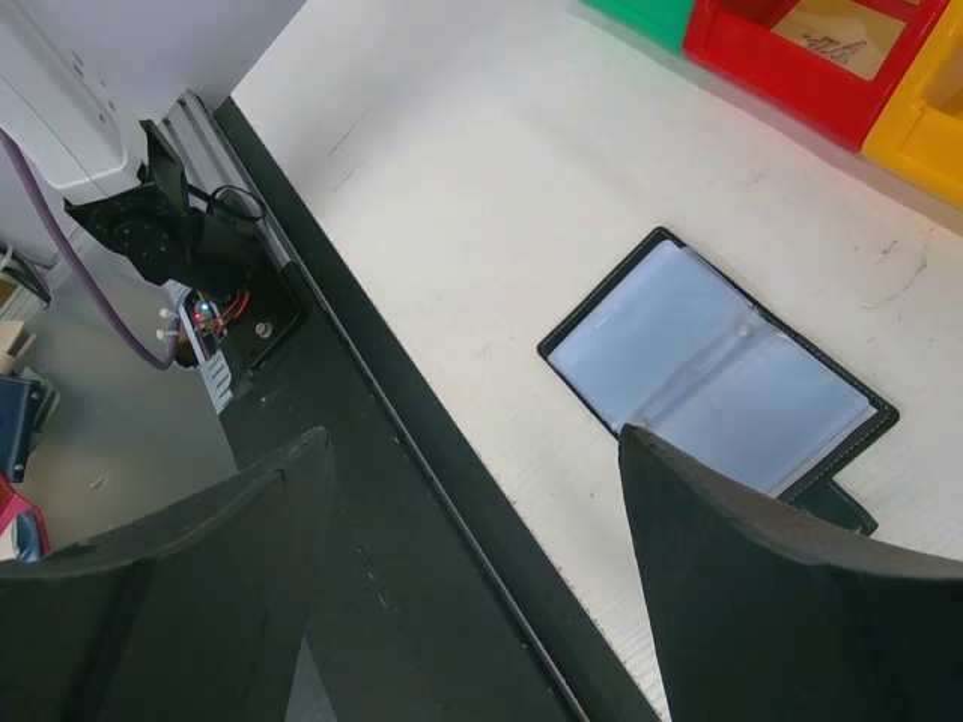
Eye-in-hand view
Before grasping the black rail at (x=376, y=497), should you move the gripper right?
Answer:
no
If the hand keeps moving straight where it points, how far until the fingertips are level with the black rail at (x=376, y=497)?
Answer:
10 centimetres
